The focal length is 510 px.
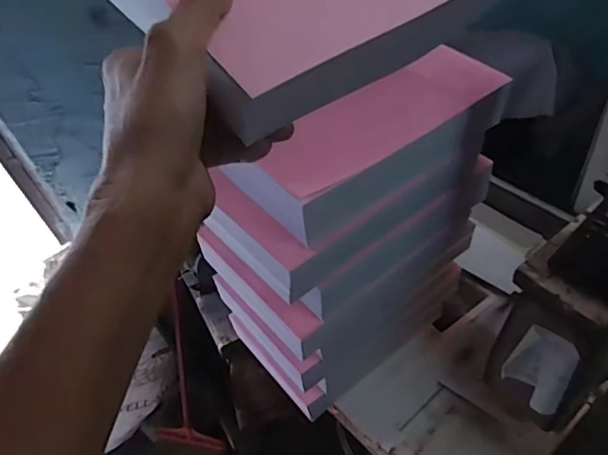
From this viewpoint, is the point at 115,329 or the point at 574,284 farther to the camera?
the point at 574,284

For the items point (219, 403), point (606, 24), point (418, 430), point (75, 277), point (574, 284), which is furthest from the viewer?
point (219, 403)

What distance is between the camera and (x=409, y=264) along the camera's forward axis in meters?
0.64

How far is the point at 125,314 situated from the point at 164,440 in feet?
5.33

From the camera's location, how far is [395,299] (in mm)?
672

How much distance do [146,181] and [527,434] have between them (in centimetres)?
65.2

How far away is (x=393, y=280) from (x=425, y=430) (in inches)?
10.10

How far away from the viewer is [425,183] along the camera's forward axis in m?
0.55

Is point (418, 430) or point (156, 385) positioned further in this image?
point (156, 385)

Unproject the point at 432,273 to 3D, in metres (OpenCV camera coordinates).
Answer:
(0.183, 0.065, 0.706)

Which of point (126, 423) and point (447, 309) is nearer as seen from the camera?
point (447, 309)

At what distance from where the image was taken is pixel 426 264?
26.39 inches

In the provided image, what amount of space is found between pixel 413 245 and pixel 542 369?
0.20 m

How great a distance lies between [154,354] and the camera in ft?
5.06

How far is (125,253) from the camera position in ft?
0.78

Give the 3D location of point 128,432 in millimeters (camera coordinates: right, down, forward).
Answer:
(-584, 690, 1725)

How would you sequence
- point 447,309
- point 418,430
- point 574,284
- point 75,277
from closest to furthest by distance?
point 75,277
point 574,284
point 418,430
point 447,309

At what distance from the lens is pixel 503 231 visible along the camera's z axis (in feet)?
2.91

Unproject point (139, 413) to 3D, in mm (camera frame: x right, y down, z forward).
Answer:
(-535, 611, 1684)

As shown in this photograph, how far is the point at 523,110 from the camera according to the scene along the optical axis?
1.19 meters

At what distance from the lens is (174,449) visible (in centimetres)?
168.7

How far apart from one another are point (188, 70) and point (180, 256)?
0.288ft

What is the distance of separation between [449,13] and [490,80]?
0.20 m
